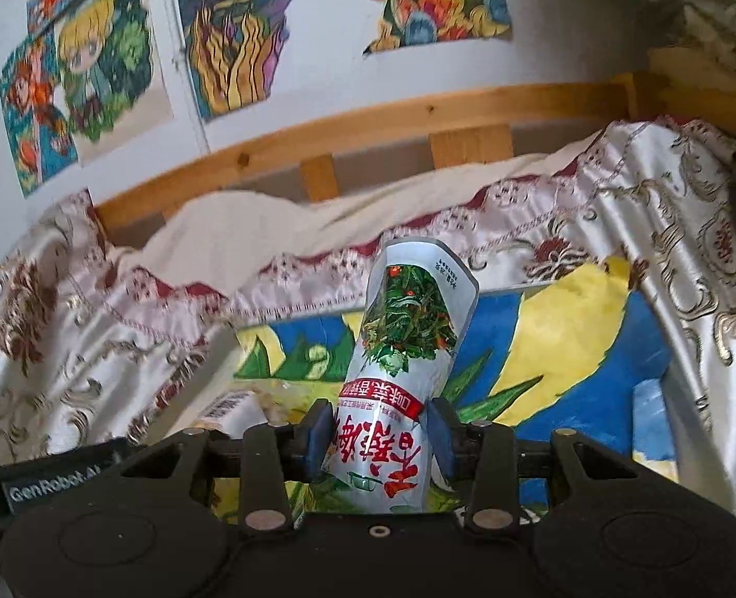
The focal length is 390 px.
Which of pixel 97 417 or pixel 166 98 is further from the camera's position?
pixel 166 98

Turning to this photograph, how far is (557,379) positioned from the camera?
0.230 meters

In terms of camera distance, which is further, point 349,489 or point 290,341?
point 290,341

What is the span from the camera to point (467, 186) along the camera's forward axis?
1.478 ft

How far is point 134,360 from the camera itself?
38.6 centimetres

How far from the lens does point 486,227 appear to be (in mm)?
405

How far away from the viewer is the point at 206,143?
587 mm

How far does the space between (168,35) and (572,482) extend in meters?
0.762

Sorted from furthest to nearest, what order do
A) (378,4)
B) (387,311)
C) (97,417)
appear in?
(378,4) → (97,417) → (387,311)

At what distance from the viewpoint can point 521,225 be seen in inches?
15.26

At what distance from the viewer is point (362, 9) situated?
1.556ft

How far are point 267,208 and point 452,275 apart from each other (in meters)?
0.420

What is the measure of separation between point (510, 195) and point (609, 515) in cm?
40.7

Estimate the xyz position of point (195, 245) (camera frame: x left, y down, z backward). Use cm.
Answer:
(24.3, -7.7, -50.5)

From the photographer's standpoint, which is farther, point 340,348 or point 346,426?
point 340,348

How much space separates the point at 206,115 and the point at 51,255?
33.9 cm

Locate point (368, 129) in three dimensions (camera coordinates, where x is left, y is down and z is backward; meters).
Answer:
(0.001, -0.239, -0.511)

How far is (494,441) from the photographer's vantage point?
82mm

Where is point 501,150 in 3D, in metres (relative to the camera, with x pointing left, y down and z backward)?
(-0.188, -0.214, -0.503)

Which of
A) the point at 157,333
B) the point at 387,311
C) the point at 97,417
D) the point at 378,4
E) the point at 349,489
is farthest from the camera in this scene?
the point at 378,4

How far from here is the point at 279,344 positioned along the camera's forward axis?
0.361 m

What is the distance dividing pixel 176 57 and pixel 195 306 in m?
0.451

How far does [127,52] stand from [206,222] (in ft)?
1.321
